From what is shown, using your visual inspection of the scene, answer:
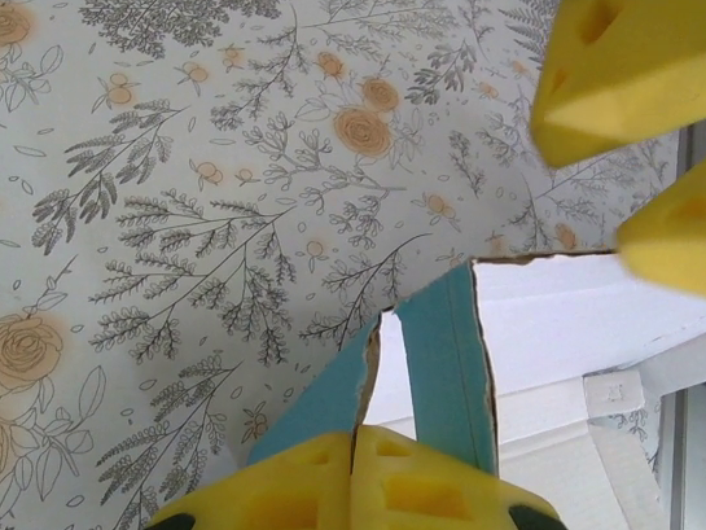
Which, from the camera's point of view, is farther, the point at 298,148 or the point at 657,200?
the point at 298,148

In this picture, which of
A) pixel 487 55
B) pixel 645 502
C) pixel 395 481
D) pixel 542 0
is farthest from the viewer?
pixel 542 0

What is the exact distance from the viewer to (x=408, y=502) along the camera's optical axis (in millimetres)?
72

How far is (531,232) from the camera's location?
34.6 cm

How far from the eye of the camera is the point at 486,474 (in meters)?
0.07

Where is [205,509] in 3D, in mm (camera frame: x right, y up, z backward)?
(-19, -32, -64)

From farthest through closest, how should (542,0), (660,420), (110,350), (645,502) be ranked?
(542,0) > (660,420) > (645,502) > (110,350)

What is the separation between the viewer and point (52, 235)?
21.5cm

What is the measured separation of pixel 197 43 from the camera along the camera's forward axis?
0.30 metres

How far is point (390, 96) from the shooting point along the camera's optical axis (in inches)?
13.71

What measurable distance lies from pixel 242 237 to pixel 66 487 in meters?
0.13

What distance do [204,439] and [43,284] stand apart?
0.304 ft

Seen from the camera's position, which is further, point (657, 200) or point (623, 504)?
point (623, 504)

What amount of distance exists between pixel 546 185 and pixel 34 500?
0.35 m

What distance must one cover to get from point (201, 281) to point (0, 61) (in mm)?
148

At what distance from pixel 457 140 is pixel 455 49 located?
98mm

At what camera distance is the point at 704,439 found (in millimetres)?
325

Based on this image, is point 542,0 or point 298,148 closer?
point 298,148

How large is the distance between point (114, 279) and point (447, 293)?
0.582ft

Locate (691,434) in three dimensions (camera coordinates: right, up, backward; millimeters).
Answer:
(216, -108, -323)

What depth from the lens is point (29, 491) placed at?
0.17 metres

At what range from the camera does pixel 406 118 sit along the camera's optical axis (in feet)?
1.13

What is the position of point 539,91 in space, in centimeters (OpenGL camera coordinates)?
(4.4, 4.1, -11.9)
